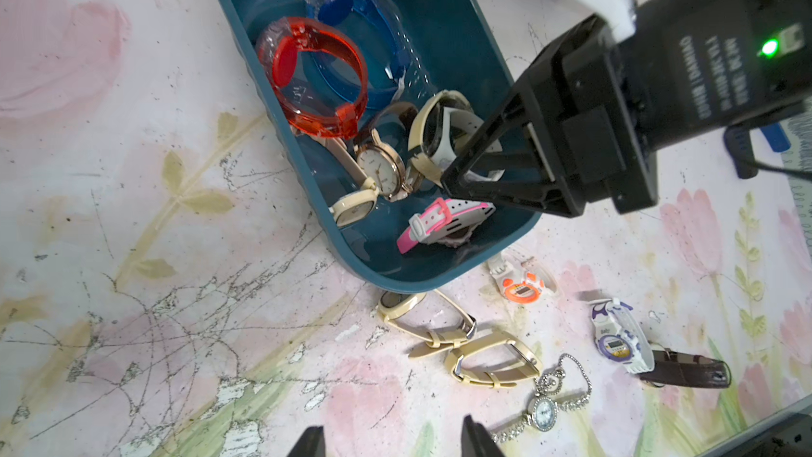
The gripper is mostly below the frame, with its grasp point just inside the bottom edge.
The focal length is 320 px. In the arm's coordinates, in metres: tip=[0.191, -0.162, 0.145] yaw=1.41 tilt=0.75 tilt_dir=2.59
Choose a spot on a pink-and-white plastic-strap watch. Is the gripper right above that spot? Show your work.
Pink-and-white plastic-strap watch: pixel (454, 215)
Spot straight below the gripper: (327, 382)
Error right in the picture ≈ 0.076 m
Error up in the picture ≈ 0.106 m
Picture right, in the arm's axes = (cos(yaw), sin(yaw)) = (cos(1.41), sin(1.41)) = (0.160, 0.987)
Picture up, in the arm's axes = (-sin(yaw), cos(yaw)) = (-0.987, 0.160)
Move = error right · picture right + error up · picture up = 0.076 · (0.160, 0.987) + 0.106 · (-0.987, 0.160) = (-0.092, 0.092) m
New position = tip + move = (0.191, -0.162) + (-0.092, 0.092) = (0.099, -0.070) m
Length of the move = √((-0.092)² + 0.092²) = 0.130 m
Lined up (within 0.02 m)? 0.130 ≥ 0.02, so no
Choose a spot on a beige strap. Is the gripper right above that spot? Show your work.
Beige strap: pixel (495, 379)
Spot straight below the gripper: (327, 382)
Error right in the picture ≈ 0.125 m
Error up in the picture ≈ -0.002 m
Picture right, in the arm's axes = (cos(yaw), sin(yaw)) = (cos(1.41), sin(1.41)) = (0.160, 0.987)
Picture up, in the arm's axes = (-sin(yaw), cos(yaw)) = (-0.987, 0.160)
Move = error right · picture right + error up · picture up = 0.125 · (0.160, 0.987) + (-0.002) · (-0.987, 0.160) = (0.022, 0.123) m
New position = tip + move = (0.191, -0.162) + (0.022, 0.123) = (0.213, -0.039) m
Length of the move = √(0.022² + 0.123²) = 0.125 m
Lined up (within 0.02 m)? 0.125 ≥ 0.02, so no
